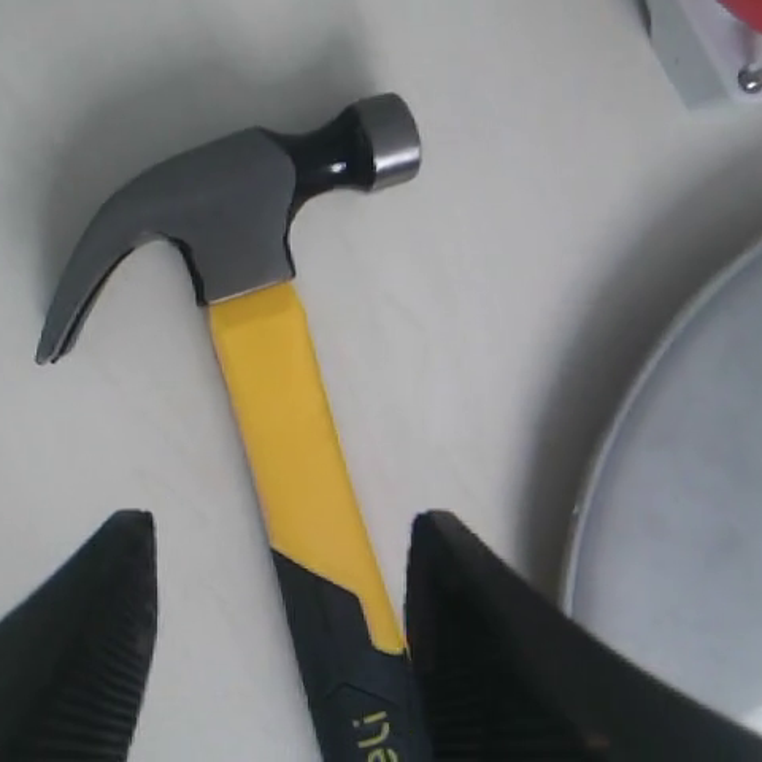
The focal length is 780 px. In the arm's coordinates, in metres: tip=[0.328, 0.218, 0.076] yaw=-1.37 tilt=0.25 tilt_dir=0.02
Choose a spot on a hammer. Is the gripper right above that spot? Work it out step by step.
Hammer: at (283, 431)
Where the gripper would land: (258, 441)
Offset right in the picture ≈ 0.007 m
Offset up in the picture ≈ 0.003 m
Picture right, in the arm's axes = (cos(yaw), sin(yaw)) = (cos(-1.37), sin(-1.37)) = (0.199, -0.980)
Picture up, in the arm's axes = (-sin(yaw), cos(yaw)) = (0.980, 0.199)
Move = offset right · picture right + offset up · picture up = 0.007 · (0.199, -0.980) + 0.003 · (0.980, 0.199) = (0.004, -0.006) m
New position = tip + move = (0.328, 0.218) + (0.004, -0.006) = (0.332, 0.212) m
Distance to move = √(0.004² + (-0.006)²) = 0.007 m
Lined up (within 0.02 m)? 0.007 < 0.02, so yes
